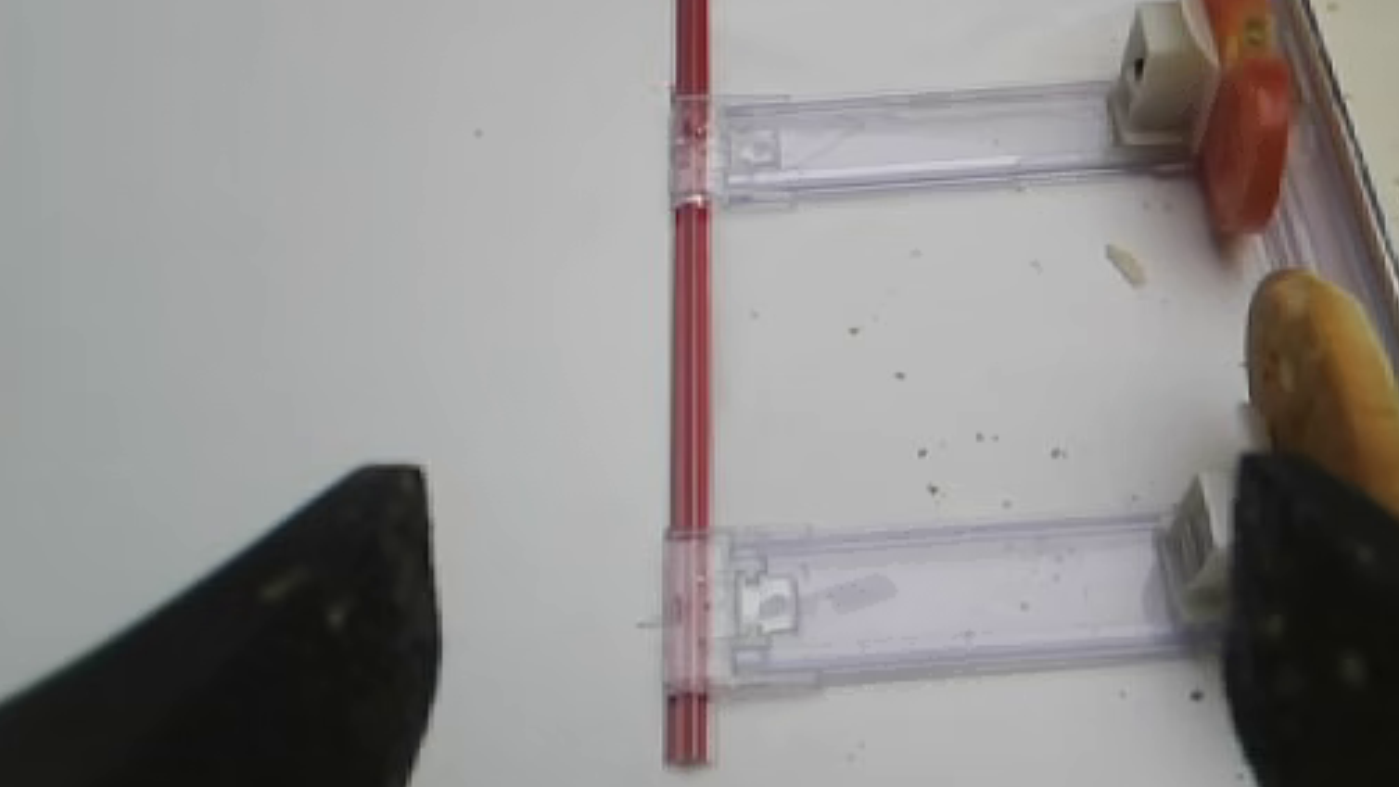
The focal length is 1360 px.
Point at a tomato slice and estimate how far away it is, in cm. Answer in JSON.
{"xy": [1244, 151], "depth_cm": 34.6}
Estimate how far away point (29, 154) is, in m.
0.420
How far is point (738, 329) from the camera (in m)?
0.375
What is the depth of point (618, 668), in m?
0.325
